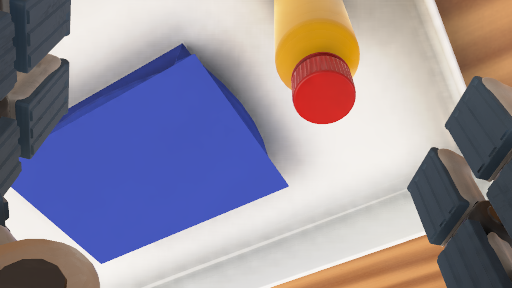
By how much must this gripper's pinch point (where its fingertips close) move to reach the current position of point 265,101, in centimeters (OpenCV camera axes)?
(0.5, -1.4, 18.2)

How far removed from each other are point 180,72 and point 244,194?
0.11 meters

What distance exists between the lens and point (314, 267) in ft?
1.21

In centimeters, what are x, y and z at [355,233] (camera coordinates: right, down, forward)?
(8.0, 7.2, 37.1)

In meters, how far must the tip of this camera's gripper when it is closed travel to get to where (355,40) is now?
0.08

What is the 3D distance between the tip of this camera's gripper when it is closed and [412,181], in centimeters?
6.3

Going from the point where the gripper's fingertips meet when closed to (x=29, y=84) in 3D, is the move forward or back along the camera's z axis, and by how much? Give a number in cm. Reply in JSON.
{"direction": "back", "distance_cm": 2.2}

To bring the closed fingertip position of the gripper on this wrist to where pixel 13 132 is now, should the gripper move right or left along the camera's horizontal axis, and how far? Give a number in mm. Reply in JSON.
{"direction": "left", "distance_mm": 62}

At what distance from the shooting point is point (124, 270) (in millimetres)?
446

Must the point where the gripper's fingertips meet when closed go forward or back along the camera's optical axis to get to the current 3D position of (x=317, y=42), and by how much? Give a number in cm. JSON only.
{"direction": "forward", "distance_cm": 5.4}

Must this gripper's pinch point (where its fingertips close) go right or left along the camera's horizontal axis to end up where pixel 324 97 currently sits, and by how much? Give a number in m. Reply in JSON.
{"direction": "right", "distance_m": 0.026}

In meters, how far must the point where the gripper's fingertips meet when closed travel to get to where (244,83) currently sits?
0.18

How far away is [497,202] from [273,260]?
295 millimetres

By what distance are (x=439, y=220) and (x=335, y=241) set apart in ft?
0.79

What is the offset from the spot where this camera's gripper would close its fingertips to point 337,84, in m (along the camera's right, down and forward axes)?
(0.030, -0.007, 0.037)

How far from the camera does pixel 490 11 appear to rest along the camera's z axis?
0.29m

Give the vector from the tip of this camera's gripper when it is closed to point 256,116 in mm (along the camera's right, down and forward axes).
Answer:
(-2, -4, 190)

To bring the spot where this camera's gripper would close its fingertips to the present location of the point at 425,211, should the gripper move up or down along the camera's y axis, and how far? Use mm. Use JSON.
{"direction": "down", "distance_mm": 38}

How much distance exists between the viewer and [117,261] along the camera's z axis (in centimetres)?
43.8

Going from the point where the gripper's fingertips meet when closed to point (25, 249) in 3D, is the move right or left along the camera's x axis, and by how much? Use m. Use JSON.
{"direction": "left", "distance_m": 0.029}
